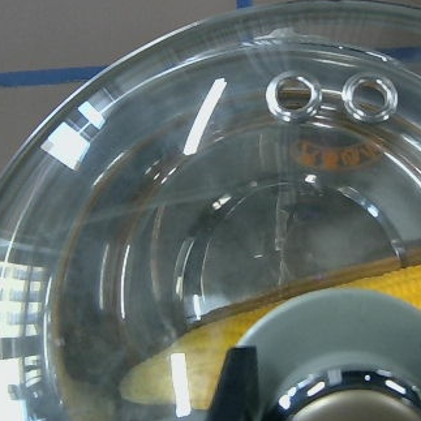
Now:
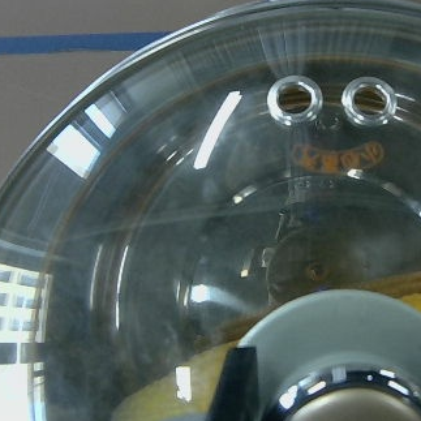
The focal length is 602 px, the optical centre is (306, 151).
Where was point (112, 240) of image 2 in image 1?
[115, 239]
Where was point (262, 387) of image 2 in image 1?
moved
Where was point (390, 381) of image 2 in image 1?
moved
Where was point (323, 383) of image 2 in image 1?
moved
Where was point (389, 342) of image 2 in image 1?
moved
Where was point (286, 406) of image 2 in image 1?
moved
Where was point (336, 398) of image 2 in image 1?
moved
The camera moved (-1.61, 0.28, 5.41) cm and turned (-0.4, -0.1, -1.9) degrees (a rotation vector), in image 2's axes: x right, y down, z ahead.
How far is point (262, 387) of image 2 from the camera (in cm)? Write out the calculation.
In image 1: it moved, so can't triangulate
Depth by eye ~ 14.1 cm
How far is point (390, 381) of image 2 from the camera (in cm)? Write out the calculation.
In image 1: it moved, so can't triangulate
Depth by eye ~ 13.2 cm
